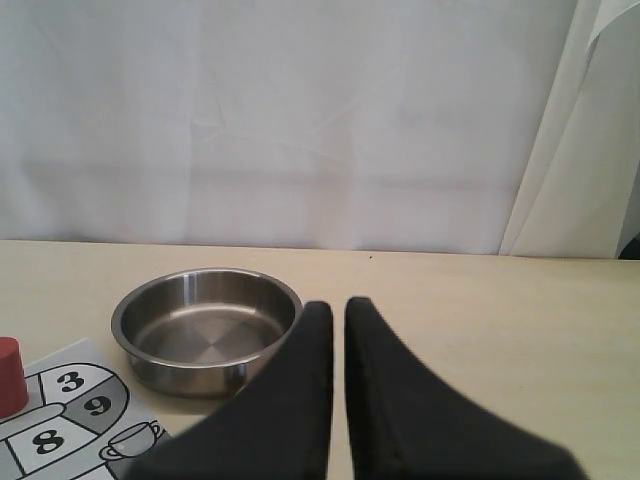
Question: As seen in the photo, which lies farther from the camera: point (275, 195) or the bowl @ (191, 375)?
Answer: point (275, 195)

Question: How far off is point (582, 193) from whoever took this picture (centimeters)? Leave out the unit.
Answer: 72.8

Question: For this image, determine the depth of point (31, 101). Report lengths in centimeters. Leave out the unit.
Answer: 65.0

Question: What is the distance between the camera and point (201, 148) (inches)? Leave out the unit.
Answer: 26.9

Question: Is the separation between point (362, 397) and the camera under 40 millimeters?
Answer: nope

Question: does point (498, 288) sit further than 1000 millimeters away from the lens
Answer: nope

